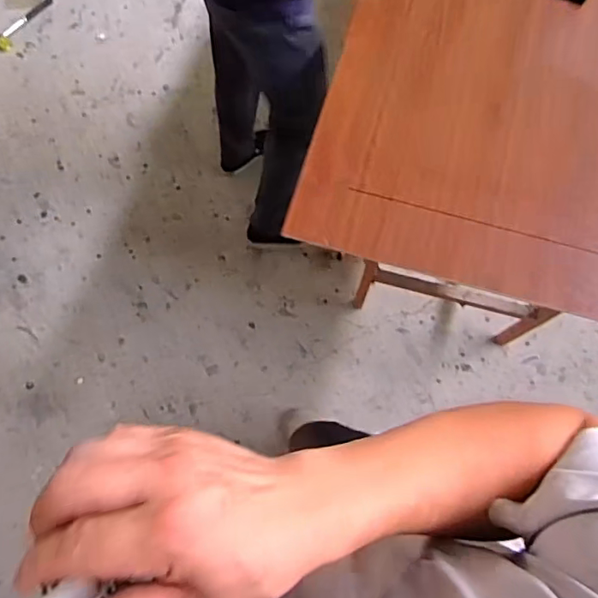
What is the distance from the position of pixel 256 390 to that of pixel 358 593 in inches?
50.78

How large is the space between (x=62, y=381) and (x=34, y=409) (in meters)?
0.11

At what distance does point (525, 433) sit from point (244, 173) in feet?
5.39

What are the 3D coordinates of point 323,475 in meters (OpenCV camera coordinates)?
(0.014, 0.100, 0.292)

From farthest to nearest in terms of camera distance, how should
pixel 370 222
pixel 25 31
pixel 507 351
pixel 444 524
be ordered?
pixel 25 31 > pixel 507 351 > pixel 370 222 > pixel 444 524

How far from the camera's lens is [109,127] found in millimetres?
1955

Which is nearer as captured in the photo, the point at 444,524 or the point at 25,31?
the point at 444,524

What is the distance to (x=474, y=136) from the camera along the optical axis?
0.95 meters

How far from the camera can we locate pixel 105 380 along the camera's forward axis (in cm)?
162.7

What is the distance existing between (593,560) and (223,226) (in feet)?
5.38

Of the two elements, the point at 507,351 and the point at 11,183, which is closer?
the point at 507,351

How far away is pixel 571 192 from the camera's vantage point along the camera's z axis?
2.937ft

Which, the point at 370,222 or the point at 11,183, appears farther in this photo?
the point at 11,183

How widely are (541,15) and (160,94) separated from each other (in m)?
1.47

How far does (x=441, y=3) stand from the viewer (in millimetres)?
1056

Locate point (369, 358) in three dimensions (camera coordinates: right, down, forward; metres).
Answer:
(0.225, 0.187, 1.610)

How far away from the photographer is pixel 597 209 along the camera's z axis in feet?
2.89

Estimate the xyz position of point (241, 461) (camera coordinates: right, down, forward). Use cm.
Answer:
(-3.2, 8.9, 28.2)

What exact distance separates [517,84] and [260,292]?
994 mm

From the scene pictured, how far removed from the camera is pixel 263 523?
0.25 meters

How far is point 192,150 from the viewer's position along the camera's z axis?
1894 millimetres

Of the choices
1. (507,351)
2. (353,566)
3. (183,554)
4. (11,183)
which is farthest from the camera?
(11,183)

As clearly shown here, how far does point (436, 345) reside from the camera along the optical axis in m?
1.63
